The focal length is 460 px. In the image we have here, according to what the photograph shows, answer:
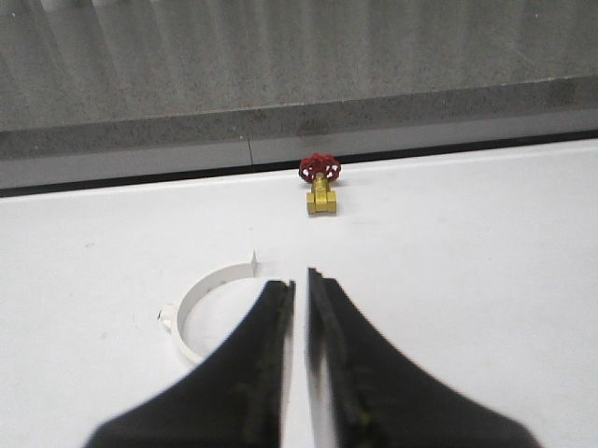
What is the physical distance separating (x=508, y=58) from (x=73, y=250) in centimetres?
58.6

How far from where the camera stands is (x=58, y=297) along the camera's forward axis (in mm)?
464

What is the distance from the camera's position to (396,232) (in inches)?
19.53

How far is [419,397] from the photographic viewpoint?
67mm

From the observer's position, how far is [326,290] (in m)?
0.112

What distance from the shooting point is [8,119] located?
58.8 cm

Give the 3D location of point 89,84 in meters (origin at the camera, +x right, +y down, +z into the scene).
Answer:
(-0.303, -0.171, 0.665)

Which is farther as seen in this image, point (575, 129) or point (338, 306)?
point (575, 129)

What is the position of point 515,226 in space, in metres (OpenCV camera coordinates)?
(0.227, 0.024, 0.486)

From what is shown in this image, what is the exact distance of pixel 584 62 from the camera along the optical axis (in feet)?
1.875

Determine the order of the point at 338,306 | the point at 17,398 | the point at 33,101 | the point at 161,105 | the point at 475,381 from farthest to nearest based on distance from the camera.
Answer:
the point at 33,101 → the point at 161,105 → the point at 17,398 → the point at 475,381 → the point at 338,306

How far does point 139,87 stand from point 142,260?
26.9 cm

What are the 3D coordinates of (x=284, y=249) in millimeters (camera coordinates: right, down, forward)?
(-16, 50, 491)

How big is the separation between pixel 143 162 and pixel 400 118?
0.336 m

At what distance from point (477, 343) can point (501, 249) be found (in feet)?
0.395

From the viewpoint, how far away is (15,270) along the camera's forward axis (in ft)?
1.644

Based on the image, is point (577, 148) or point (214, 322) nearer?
point (214, 322)

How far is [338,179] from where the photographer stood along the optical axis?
58.6 centimetres

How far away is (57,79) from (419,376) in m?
0.756

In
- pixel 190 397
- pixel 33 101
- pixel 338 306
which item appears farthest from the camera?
pixel 33 101

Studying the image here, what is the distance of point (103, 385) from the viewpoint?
1.244 ft

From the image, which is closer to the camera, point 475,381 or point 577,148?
point 475,381

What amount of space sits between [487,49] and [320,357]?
64.2 centimetres
